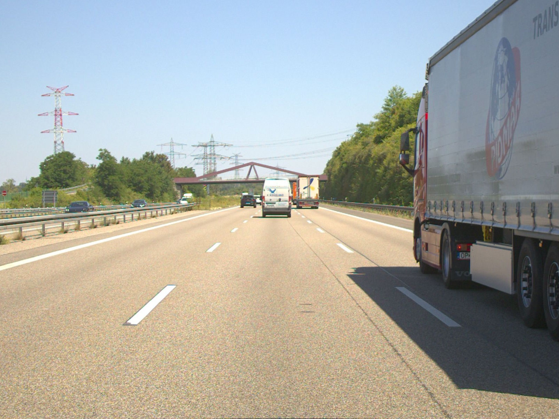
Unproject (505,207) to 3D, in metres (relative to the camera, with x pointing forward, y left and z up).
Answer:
(15.01, -2.83, 0.02)

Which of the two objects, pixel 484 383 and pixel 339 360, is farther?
pixel 339 360

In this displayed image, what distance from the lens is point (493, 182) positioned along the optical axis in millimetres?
16246

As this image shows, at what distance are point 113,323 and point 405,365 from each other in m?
4.57

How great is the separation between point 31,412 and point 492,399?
11.3 feet

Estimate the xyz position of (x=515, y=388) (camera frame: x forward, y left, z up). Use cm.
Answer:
(962, -190, -143)

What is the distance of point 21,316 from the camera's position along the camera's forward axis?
14.9 metres

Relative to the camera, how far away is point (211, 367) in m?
10.6

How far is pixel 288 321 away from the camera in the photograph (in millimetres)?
14511

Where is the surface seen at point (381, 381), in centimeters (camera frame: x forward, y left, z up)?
(990, -84, -142)

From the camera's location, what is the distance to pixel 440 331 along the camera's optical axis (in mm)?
13802

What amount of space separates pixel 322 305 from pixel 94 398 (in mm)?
7932

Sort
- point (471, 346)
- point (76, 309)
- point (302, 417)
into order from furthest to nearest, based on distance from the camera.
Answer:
point (76, 309), point (471, 346), point (302, 417)

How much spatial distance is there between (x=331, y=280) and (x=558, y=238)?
9.30 meters

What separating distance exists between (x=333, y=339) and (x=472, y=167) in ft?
19.6

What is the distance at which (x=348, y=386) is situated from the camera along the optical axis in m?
9.66

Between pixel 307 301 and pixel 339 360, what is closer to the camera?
pixel 339 360

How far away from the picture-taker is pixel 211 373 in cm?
1033

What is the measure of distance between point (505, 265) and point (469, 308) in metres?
1.16

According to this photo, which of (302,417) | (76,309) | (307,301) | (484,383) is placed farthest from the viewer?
(307,301)

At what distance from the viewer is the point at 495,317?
15199 millimetres

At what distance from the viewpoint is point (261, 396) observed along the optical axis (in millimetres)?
9181

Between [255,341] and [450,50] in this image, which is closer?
[255,341]
